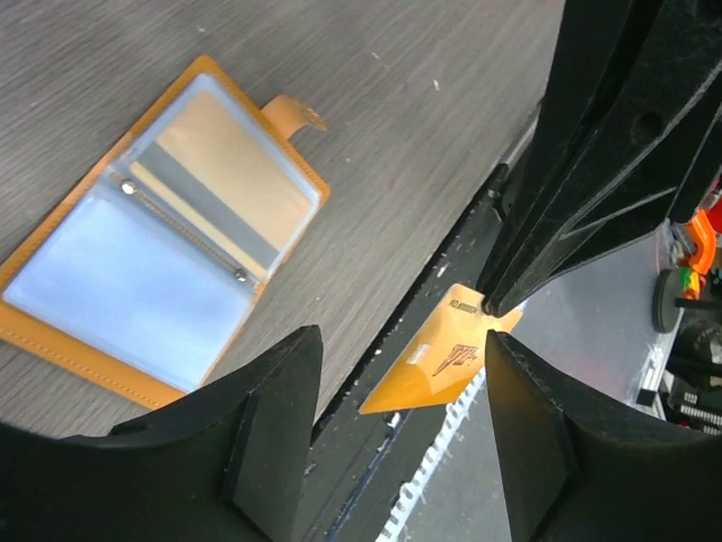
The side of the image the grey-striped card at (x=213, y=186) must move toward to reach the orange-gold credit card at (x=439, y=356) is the right.
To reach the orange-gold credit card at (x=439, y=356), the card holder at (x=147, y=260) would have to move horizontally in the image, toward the right.
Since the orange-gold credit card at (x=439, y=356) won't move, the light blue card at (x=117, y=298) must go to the right in the image to meet it.
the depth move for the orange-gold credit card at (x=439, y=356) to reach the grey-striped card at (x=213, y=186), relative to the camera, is farther
